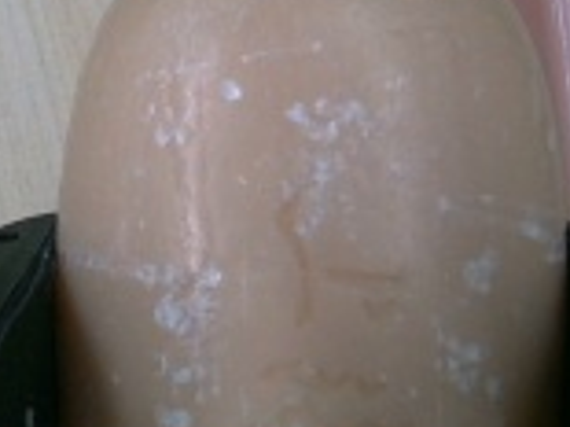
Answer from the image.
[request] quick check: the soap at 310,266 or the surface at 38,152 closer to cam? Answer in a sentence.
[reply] Of the surface at 38,152 and the soap at 310,266, the one nearer the lens is the soap at 310,266.
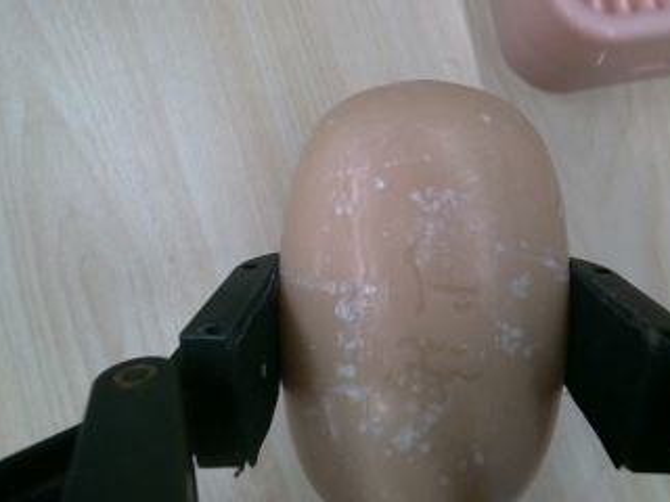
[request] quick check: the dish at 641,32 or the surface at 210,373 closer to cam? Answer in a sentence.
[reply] Of the surface at 210,373 and the dish at 641,32, the one nearer the lens is the surface at 210,373.
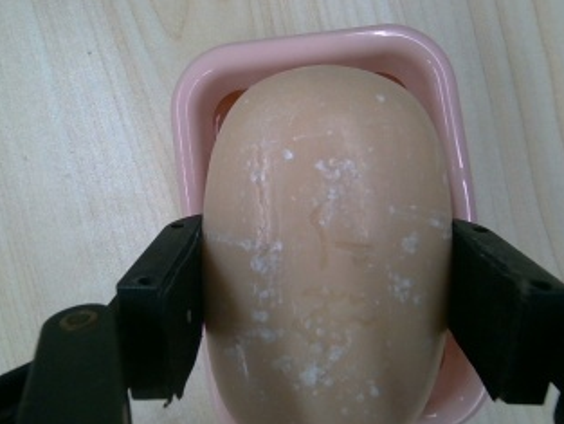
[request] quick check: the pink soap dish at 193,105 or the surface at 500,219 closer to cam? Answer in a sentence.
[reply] Of the surface at 500,219 and the pink soap dish at 193,105, the one nearer the lens is the pink soap dish at 193,105.
